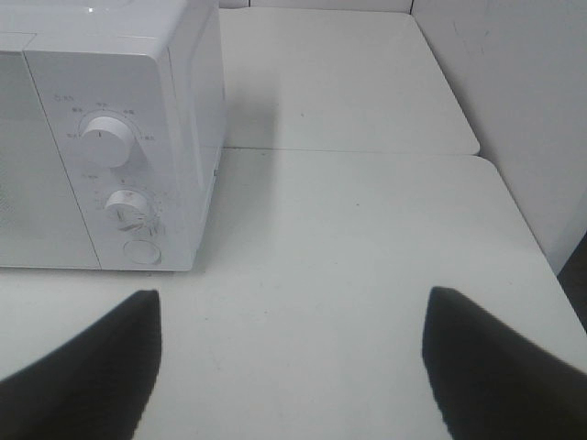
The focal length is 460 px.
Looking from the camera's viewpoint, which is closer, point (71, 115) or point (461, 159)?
point (71, 115)

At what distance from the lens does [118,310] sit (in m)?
0.102

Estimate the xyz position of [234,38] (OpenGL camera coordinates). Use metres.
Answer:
(-0.121, 0.337, -0.944)

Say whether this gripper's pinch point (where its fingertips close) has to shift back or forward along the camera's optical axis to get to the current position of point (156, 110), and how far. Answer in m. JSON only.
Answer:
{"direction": "forward", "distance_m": 0.229}

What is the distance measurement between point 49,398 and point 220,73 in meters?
0.588

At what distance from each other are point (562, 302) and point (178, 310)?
1.295 feet

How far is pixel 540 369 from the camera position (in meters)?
0.079

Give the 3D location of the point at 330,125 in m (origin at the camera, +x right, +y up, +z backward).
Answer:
(0.059, 0.120, -0.716)

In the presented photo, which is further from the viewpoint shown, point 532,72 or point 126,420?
point 532,72

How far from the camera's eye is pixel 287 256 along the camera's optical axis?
514mm

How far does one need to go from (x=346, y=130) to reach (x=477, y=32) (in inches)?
10.37

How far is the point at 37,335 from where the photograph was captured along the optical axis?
0.434m

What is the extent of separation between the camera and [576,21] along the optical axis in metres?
0.489

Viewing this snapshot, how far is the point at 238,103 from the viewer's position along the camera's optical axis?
756 mm

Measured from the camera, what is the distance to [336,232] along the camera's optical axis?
1.785ft

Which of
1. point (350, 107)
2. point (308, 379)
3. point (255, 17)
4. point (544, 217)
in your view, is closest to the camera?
point (308, 379)

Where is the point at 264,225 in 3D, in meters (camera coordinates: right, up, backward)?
(-0.034, -0.028, -0.549)

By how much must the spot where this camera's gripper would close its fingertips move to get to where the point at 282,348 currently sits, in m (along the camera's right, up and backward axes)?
(-0.011, -0.106, -0.309)

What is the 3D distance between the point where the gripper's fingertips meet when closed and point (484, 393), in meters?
0.048

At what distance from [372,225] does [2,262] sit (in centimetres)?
40.1

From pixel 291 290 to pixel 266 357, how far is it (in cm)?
8.0

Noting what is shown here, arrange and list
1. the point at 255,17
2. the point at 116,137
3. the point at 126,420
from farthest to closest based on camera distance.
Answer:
the point at 255,17 → the point at 116,137 → the point at 126,420

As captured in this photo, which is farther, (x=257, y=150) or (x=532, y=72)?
(x=257, y=150)

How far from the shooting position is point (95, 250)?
0.454 m

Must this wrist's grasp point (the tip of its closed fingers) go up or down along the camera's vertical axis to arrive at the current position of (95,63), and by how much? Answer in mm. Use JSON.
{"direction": "up", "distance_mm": 129}

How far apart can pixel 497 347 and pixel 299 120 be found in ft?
2.149

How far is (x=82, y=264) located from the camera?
1.541 ft
